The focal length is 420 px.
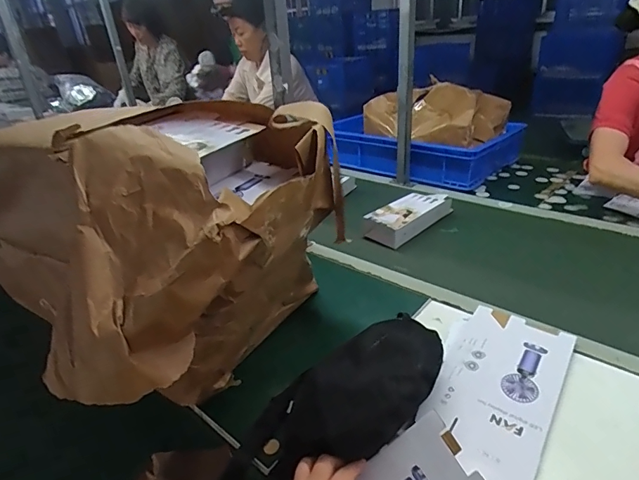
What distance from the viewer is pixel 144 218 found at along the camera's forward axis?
477 millimetres

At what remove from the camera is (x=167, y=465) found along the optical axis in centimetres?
121.3

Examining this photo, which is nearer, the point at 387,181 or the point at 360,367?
the point at 360,367

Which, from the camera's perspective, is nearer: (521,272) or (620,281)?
(620,281)

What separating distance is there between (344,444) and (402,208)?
0.596 meters

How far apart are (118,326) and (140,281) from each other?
5.2cm

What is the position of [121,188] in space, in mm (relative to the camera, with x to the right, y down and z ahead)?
(-221, -57, 474)

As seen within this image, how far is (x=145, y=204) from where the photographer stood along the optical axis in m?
0.475

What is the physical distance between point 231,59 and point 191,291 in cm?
191.5

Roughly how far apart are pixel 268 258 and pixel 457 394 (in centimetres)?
30.8

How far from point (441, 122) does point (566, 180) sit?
383 millimetres

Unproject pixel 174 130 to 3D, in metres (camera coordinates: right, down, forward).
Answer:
(-0.216, -0.163, 0.634)

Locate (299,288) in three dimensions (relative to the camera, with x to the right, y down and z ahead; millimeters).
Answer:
(-36, 85, 742)

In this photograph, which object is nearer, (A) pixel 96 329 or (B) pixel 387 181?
(A) pixel 96 329

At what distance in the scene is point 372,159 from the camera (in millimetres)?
1290

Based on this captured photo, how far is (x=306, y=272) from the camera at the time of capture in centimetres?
75.6

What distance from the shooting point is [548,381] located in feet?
1.857

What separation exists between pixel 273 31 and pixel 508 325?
64.1cm

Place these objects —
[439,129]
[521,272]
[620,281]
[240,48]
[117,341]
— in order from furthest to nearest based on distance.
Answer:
[240,48] → [439,129] → [521,272] → [620,281] → [117,341]

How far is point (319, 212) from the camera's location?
66.0 cm

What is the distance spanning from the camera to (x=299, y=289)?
0.744m

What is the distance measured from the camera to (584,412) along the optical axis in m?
0.524

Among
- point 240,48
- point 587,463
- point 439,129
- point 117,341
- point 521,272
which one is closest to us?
point 117,341
